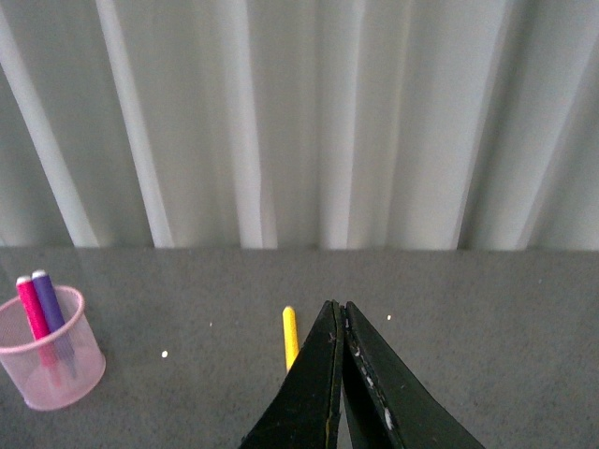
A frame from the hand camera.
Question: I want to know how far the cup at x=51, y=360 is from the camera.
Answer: 35.1 centimeters

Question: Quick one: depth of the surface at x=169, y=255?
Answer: 62.6 centimeters

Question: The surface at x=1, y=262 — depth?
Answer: 61.6 centimeters

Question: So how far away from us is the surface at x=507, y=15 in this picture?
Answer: 44.0 centimeters

